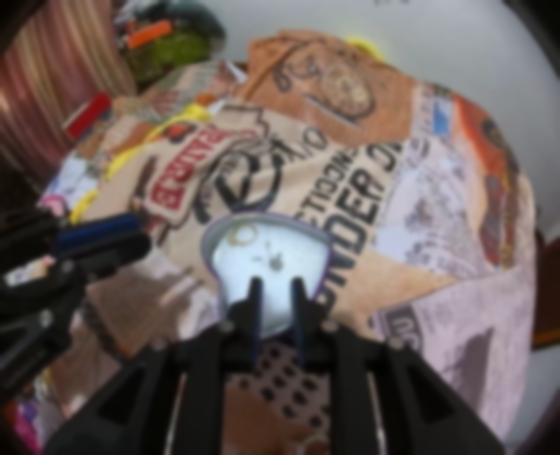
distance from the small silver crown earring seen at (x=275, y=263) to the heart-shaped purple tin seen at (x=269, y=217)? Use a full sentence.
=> The straight-line distance between the small silver crown earring seen at (x=275, y=263) and the heart-shaped purple tin seen at (x=269, y=217) is 1.5in.
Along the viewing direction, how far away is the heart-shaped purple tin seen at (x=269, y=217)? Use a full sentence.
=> The camera sees the heart-shaped purple tin seen at (x=269, y=217) at a depth of 6.8in.
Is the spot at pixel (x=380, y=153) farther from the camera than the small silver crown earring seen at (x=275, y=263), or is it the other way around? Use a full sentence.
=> Comparing the small silver crown earring seen at (x=275, y=263) and the spot at pixel (x=380, y=153), the more distant object is the spot at pixel (x=380, y=153).
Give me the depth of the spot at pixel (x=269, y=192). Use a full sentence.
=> In camera coordinates, the spot at pixel (x=269, y=192) has a depth of 8.3in.
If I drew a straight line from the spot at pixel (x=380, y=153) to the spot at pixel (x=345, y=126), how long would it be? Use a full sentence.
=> The direct distance between the spot at pixel (x=380, y=153) and the spot at pixel (x=345, y=126) works out to 6.4in.
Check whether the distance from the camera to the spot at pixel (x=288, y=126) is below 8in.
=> No
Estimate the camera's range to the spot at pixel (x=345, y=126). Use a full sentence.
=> From where the picture was taken, the spot at pixel (x=345, y=126) is about 13.5in away.
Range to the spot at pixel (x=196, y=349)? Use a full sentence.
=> The range from the camera to the spot at pixel (x=196, y=349) is 2.7in.
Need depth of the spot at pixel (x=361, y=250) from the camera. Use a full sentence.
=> From the viewpoint of this photo, the spot at pixel (x=361, y=250) is 7.2in away.
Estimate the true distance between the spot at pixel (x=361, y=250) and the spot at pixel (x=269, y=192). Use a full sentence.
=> The direct distance between the spot at pixel (x=361, y=250) and the spot at pixel (x=269, y=192) works out to 4.0in.
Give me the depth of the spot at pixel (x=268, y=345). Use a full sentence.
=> The range from the camera to the spot at pixel (x=268, y=345) is 6.0in.
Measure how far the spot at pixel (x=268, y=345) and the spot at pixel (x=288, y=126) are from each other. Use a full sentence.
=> The vector from the spot at pixel (x=268, y=345) to the spot at pixel (x=288, y=126) has a length of 13.1in.
